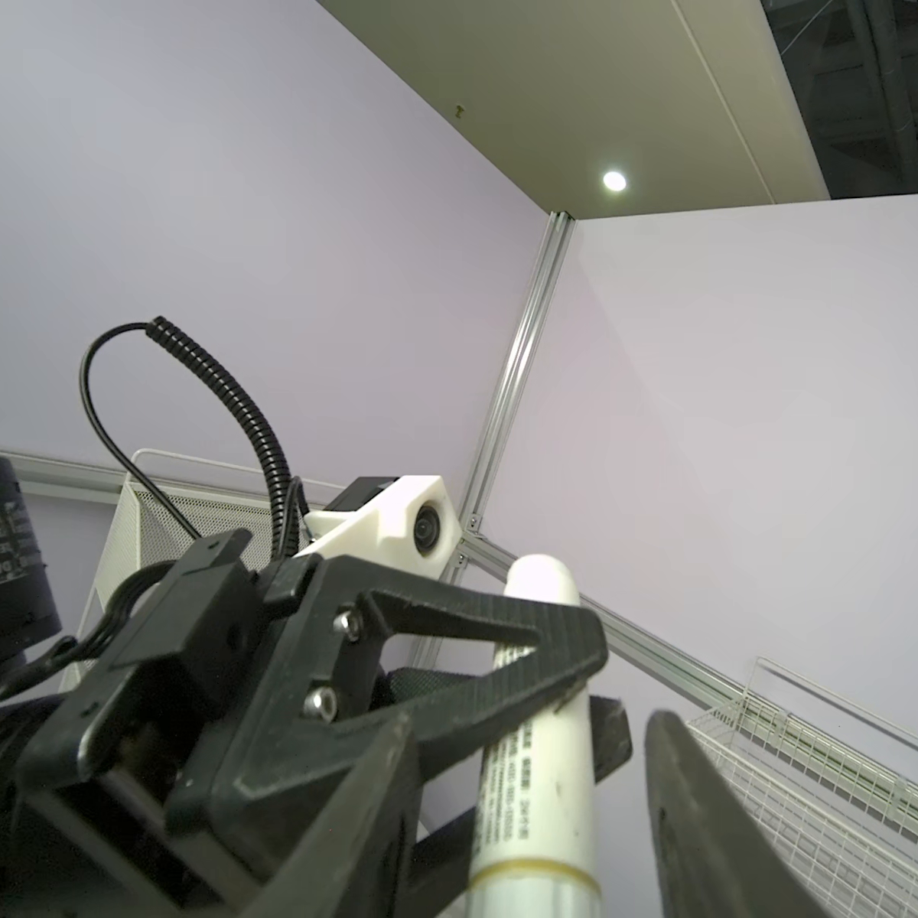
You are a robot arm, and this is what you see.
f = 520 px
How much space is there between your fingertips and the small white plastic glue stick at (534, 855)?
0.6in
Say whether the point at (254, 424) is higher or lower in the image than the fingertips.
higher
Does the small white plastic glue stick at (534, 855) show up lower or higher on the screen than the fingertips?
lower
